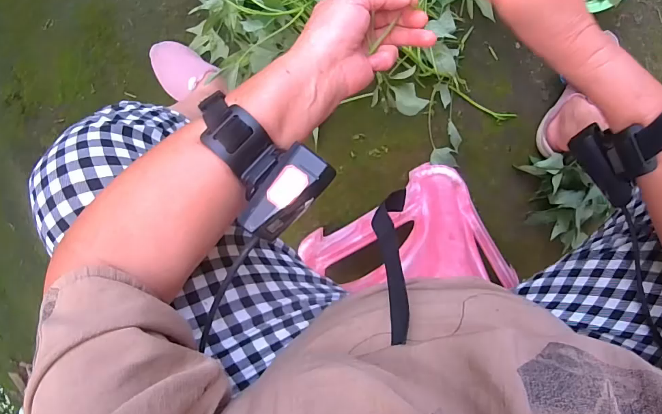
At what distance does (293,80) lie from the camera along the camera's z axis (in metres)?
0.289

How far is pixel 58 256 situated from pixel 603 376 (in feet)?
1.189

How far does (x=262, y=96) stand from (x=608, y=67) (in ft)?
0.803

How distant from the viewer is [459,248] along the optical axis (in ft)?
1.733

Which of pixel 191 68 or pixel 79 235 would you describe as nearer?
pixel 79 235

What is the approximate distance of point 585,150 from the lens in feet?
0.955

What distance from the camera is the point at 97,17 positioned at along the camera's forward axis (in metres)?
0.747

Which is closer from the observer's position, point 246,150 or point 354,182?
point 246,150

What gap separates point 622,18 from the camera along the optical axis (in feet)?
1.916

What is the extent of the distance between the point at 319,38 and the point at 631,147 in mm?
242

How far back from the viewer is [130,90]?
31.81 inches

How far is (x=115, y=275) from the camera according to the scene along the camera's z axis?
0.804ft

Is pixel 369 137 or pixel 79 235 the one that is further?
pixel 369 137

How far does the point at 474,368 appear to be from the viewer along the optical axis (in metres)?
0.217

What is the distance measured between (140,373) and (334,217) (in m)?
0.604

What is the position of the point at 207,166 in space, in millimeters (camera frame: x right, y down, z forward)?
(-83, -27, 273)

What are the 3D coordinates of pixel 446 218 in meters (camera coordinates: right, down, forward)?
(0.163, 0.017, 0.584)

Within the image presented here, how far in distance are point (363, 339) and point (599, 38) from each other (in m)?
0.279

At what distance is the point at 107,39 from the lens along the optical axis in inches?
29.84

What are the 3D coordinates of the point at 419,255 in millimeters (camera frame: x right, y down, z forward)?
(115, 64, 537)

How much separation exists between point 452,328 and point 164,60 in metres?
0.688
